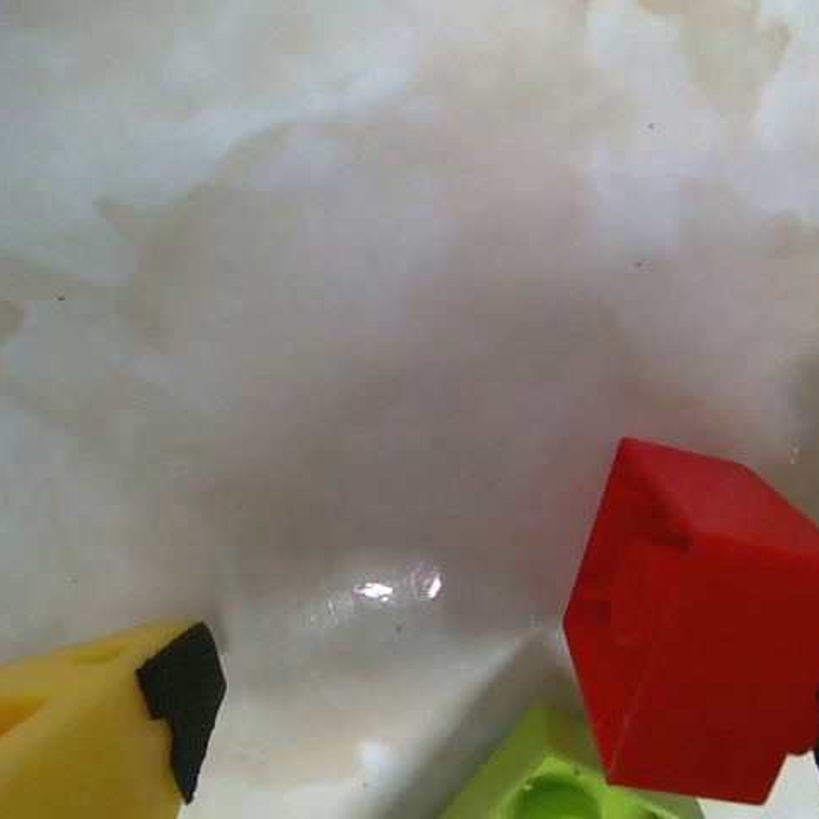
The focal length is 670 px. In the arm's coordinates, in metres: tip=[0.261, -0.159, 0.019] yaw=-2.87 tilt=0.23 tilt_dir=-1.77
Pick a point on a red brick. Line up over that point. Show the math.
Red brick: pixel (712, 623)
Where the gripper would land: (503, 625)
Offset right in the image ≈ 0.019 m
Offset up in the image ≈ 0.019 m
Image right, in the arm's axes = (cos(yaw), sin(yaw)) = (cos(-2.87), sin(-2.87)) = (-0.963, -0.268)
Image up, in the arm's axes = (-sin(yaw), cos(yaw)) = (0.268, -0.963)
Move = offset right · image right + offset up · image up = 0.019 · (-0.963, -0.268) + 0.019 · (0.268, -0.963) = (-0.013, -0.023) m
Target = tip + move = (0.261, -0.159) + (-0.013, -0.023) = (0.248, -0.182) m
Distance to move = √((-0.013)² + (-0.023)²) = 0.026 m
Lined up already (within 0.02 m)? 0.026 ≥ 0.02, so no
